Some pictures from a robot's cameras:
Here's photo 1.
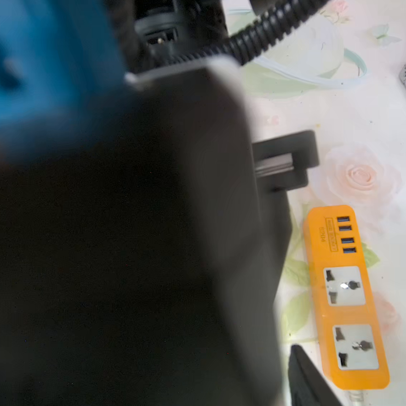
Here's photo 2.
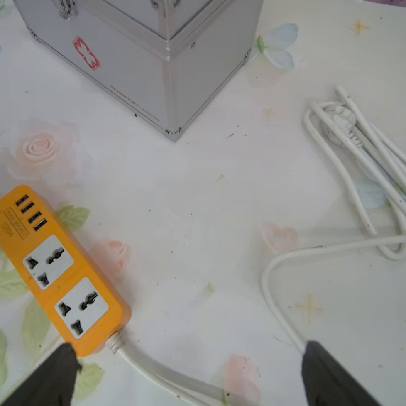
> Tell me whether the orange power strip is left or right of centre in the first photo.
right
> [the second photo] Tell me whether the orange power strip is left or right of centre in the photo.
left
